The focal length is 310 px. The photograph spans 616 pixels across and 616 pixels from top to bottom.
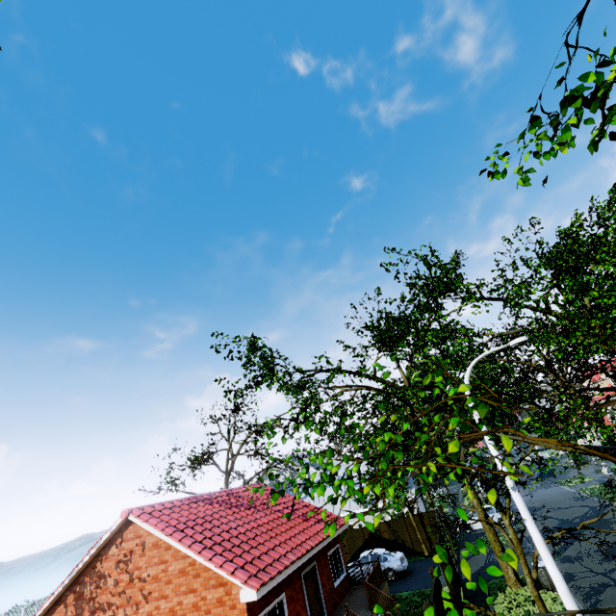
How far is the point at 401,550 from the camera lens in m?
22.5

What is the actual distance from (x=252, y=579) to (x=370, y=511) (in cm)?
987

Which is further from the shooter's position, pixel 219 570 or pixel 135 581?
pixel 135 581

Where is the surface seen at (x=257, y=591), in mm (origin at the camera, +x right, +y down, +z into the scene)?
(-1589, 8916, 9688)

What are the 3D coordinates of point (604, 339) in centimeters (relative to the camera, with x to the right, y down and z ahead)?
(871, 92, 904)

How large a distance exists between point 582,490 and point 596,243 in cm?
2687

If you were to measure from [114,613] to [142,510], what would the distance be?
3208 mm

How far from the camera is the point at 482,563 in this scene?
17.8m

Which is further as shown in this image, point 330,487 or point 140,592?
point 330,487

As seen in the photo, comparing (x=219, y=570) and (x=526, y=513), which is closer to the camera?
(x=526, y=513)

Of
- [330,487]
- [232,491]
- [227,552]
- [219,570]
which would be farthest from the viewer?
[330,487]

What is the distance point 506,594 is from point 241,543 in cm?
1206

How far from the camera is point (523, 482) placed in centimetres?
934

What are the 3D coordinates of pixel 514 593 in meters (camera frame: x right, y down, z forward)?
(9.22, 12.74, 13.75)

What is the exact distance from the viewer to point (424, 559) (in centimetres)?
2078

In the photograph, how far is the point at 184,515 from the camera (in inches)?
525

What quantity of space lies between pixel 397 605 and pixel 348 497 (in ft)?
3.64

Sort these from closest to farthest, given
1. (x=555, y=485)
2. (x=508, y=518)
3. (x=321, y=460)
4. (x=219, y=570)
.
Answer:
(x=321, y=460) → (x=508, y=518) → (x=219, y=570) → (x=555, y=485)

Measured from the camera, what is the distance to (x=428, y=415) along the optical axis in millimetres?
4199

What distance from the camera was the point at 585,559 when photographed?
1517cm

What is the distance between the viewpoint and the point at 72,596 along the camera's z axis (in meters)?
12.3

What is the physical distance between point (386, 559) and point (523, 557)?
1246 centimetres

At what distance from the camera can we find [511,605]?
42.1ft
